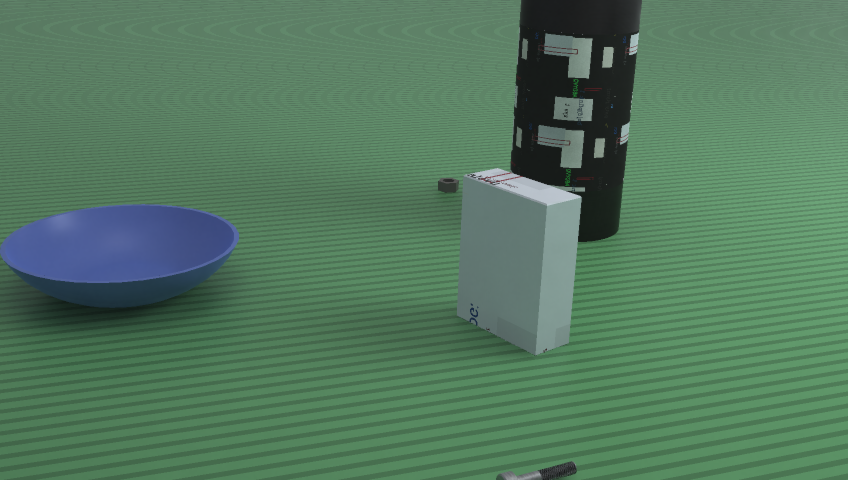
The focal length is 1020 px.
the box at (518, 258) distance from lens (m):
0.578
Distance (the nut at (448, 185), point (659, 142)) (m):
0.303
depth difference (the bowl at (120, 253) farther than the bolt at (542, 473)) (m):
0.241
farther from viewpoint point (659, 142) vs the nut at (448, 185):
point (659, 142)
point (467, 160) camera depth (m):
0.976
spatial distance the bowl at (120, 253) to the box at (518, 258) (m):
0.286
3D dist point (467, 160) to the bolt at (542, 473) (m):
0.551
